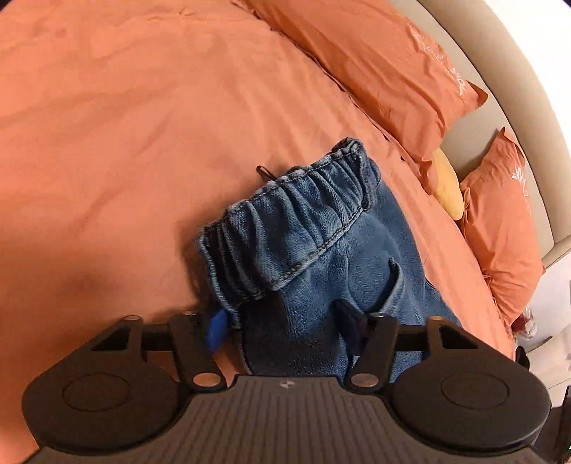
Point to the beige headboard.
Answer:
(501,63)

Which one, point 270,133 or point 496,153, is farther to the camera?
point 496,153

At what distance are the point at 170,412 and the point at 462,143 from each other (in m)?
0.96

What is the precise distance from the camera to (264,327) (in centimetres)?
11.7

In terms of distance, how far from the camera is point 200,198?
6.21 inches

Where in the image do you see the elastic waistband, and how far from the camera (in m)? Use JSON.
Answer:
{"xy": [296, 213], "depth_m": 0.134}

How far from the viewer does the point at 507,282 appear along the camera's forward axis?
683mm

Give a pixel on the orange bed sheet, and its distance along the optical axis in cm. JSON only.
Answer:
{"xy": [124, 141], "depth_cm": 13.6}

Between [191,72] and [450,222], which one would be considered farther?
[450,222]

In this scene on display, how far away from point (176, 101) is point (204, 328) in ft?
0.58

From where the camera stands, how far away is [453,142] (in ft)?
2.33

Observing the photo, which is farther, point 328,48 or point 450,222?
point 450,222

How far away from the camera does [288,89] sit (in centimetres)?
32.3

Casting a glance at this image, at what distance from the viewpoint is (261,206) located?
134 mm

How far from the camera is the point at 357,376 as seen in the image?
60 mm

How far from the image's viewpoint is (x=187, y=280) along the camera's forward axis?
0.13m

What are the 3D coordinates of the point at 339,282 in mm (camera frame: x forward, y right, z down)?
(135, 29, 26)

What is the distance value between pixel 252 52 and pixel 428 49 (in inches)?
19.03

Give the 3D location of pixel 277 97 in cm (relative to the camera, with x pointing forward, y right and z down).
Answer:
(28.9, -0.9, -16.1)

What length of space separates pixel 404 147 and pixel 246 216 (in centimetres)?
55.6
